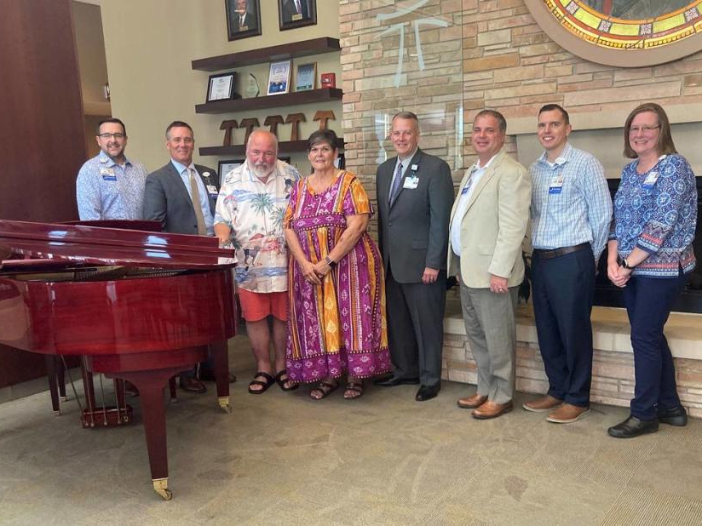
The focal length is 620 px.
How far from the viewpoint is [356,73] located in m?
4.19

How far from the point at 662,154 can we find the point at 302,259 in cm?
180

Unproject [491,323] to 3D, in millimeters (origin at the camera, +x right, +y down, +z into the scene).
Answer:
(699, 304, 3080)

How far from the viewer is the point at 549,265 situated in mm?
2951

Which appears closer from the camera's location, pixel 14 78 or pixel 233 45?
pixel 14 78

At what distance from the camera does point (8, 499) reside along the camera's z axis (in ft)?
8.39

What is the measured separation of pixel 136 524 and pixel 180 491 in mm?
252

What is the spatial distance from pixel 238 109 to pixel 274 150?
2640 mm

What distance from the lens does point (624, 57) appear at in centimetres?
340

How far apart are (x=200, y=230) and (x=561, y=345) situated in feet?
6.96

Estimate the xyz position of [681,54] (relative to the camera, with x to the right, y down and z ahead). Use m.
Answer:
(1.75, -1.10, 3.26)

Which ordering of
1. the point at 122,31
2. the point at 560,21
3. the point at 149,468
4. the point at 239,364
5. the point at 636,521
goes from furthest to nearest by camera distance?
the point at 122,31
the point at 239,364
the point at 560,21
the point at 149,468
the point at 636,521

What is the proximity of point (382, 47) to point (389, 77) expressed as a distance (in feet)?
0.66

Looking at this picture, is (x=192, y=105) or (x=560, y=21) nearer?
(x=560, y=21)

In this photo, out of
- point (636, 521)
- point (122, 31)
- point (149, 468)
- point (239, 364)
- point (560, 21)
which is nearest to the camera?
point (636, 521)

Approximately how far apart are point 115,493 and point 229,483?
46 centimetres

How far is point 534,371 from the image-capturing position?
345 centimetres

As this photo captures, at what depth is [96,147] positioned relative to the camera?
551cm

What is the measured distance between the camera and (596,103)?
11.7ft

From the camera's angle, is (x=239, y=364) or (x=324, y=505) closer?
(x=324, y=505)

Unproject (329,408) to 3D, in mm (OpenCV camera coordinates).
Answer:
(-117, 793, 3363)

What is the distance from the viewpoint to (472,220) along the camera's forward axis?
3.00 m

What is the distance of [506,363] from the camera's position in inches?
123
